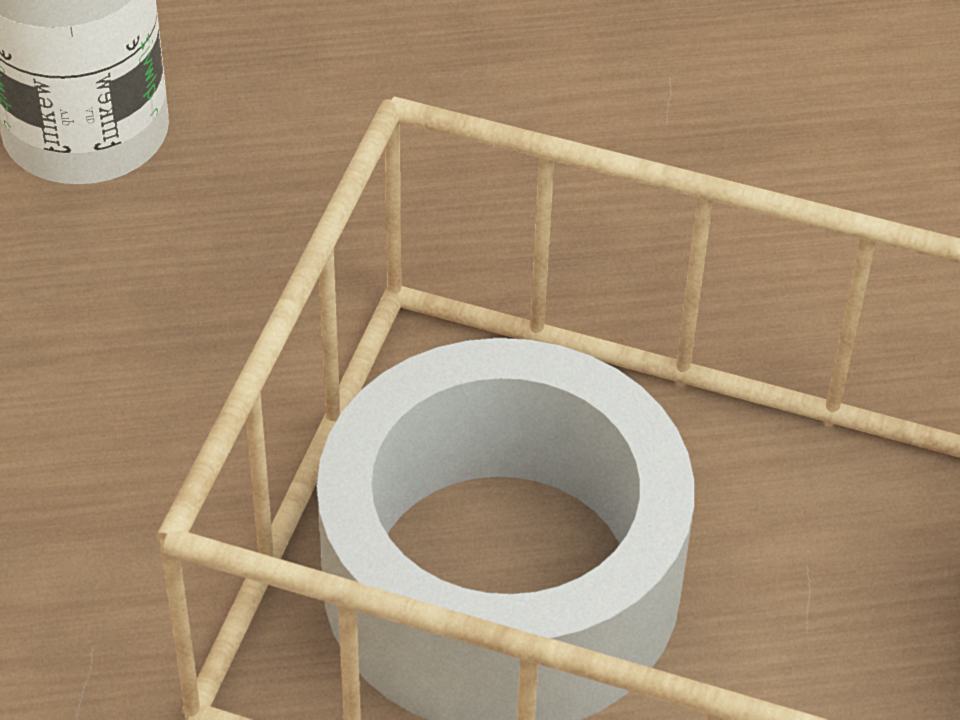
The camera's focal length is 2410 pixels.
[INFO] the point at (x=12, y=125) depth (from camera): 81 centimetres
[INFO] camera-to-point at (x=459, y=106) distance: 84 centimetres
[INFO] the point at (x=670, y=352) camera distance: 77 centimetres
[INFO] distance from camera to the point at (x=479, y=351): 71 centimetres
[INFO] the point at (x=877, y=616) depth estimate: 71 centimetres
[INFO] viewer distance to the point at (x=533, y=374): 70 centimetres
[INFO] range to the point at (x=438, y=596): 65 centimetres
